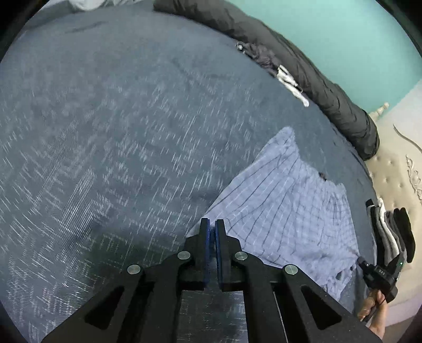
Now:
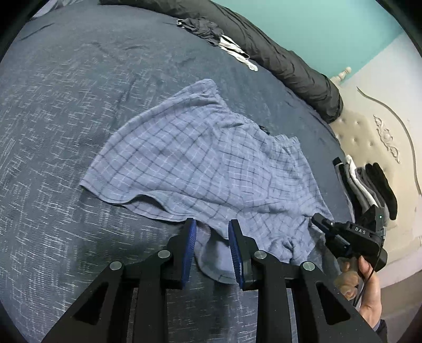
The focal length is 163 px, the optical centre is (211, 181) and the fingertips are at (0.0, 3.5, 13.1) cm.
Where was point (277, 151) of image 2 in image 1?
[329, 198]
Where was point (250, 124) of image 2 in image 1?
[314, 173]
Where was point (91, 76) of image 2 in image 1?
[186, 109]
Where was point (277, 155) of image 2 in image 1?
[329, 202]
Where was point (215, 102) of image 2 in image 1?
[293, 154]
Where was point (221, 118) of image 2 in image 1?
[296, 169]
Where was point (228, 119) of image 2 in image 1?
[300, 170]
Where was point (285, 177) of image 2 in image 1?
[333, 223]
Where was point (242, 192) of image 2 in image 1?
[304, 240]
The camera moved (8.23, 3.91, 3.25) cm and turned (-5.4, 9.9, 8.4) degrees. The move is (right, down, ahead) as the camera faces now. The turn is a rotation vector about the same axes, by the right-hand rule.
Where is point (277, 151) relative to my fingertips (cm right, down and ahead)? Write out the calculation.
Same point in image 1: (329, 198)
Lens distortion: too large to triangulate
Depth ≈ 27.1 cm
Right of the camera ≈ 11.8 cm
Down from the camera ≈ -5.3 cm
Offset = (right, down, depth) − fingertips = (11.8, -5.3, 27.1) − (0.0, 3.5, 13.1) = (11.8, -8.8, 14.0) cm
Would closing now pinch that exact spot? no
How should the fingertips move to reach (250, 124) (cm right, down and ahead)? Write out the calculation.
Same point in image 1: (314, 173)
Lens distortion: too large to triangulate
Depth ≈ 26.3 cm
Right of the camera ≈ 6.8 cm
Down from the camera ≈ -9.8 cm
Offset = (right, down, depth) − fingertips = (6.8, -9.8, 26.3) − (0.0, 3.5, 13.1) = (6.8, -13.3, 13.2) cm
Would closing now pinch that exact spot? no
